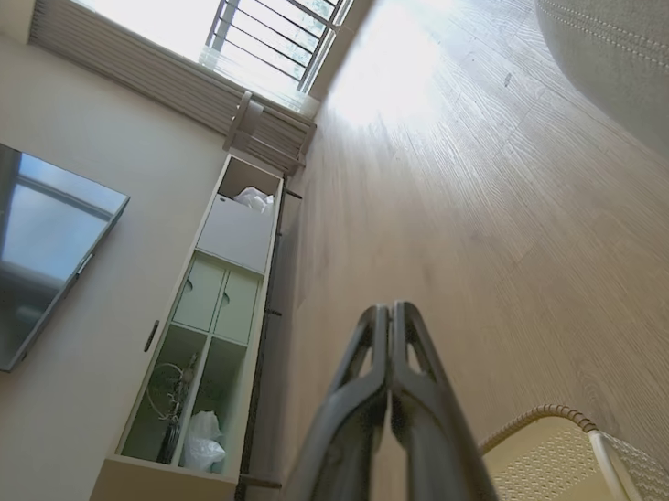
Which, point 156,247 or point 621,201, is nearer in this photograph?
point 621,201

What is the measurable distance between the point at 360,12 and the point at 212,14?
108.3 cm

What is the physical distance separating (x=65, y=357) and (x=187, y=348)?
460 millimetres

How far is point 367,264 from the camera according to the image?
4.743ft

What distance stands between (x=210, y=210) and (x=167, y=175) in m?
0.857

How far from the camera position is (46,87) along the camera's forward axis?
3.050 m

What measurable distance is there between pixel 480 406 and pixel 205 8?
352.3cm

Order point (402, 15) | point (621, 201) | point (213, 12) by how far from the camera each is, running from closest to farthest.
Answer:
point (621, 201) < point (402, 15) < point (213, 12)

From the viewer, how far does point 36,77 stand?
3073 mm

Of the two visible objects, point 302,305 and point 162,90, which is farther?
point 162,90

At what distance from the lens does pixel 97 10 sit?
313.2cm

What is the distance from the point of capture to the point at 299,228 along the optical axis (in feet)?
8.509

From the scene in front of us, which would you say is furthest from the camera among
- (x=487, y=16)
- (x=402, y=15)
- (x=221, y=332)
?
(x=402, y=15)

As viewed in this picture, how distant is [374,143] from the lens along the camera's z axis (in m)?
1.842

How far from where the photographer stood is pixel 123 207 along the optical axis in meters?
2.401

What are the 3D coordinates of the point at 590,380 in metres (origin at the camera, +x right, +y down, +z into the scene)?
(0.335, 0.172, 0.559)

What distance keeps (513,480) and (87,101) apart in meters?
3.452

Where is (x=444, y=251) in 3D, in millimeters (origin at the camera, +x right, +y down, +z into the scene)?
(254, 4, 1025)

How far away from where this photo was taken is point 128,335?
6.377 feet

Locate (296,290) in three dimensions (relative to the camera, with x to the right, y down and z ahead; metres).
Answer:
(-0.170, 0.186, 2.137)

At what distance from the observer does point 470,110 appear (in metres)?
1.151

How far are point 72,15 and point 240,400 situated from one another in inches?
117.87
